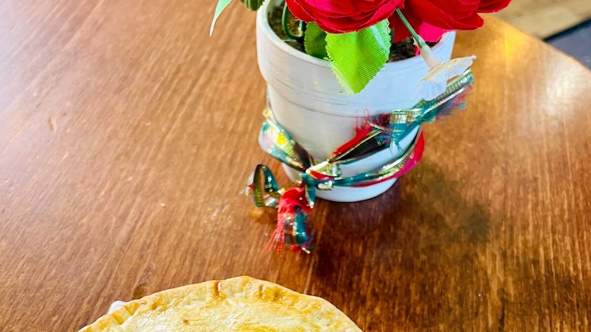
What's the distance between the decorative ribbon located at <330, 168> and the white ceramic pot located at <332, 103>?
~34 mm
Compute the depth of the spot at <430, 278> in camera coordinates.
~486 mm
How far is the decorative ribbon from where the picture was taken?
~485 mm
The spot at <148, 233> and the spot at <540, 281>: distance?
~180 mm
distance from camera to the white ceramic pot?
~463 mm
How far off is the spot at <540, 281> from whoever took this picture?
~485 mm
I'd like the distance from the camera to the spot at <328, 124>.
~476 mm
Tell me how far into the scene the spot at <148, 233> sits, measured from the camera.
~504 mm
